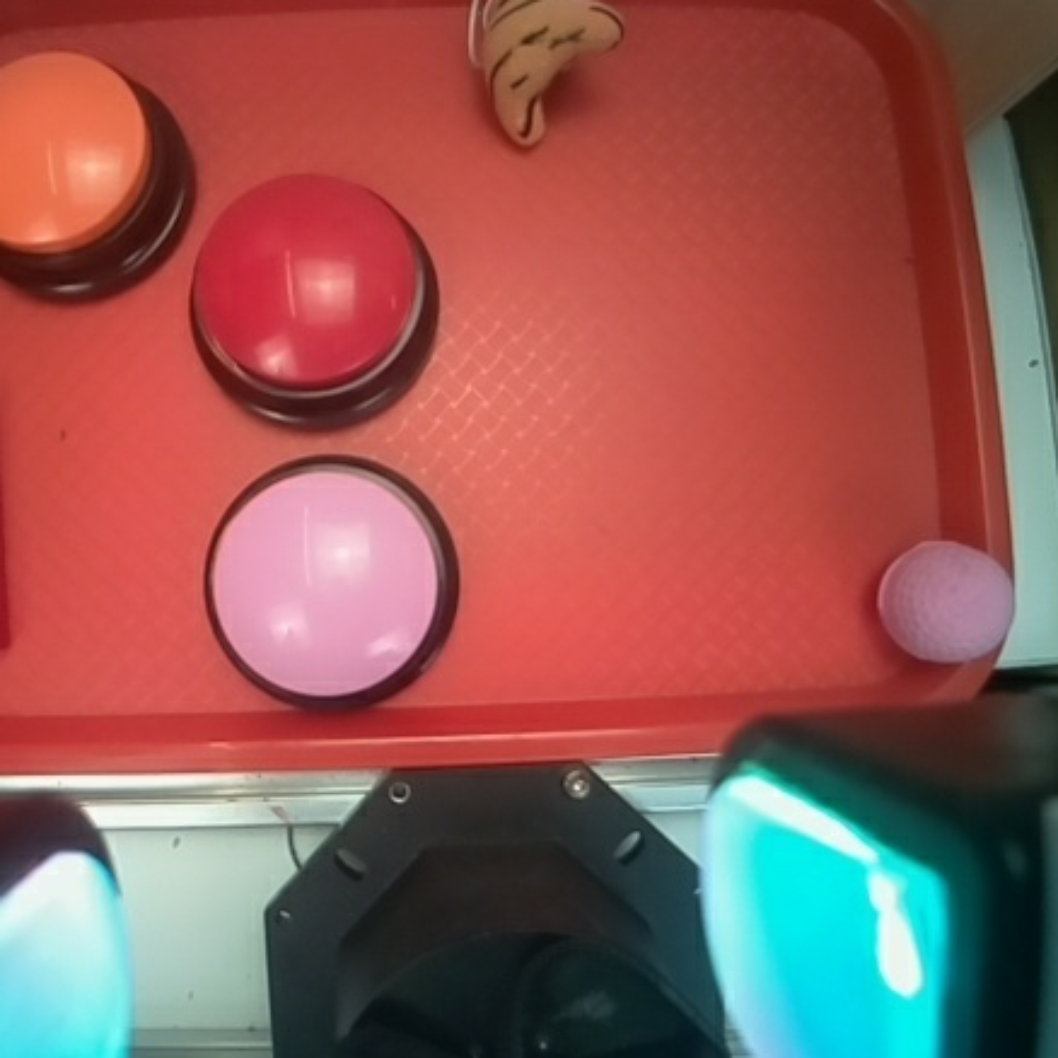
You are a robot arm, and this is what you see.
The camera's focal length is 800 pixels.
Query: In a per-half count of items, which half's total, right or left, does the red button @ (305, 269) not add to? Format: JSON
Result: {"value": "right"}
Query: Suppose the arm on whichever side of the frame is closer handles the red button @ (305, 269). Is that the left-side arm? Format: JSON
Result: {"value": "yes"}
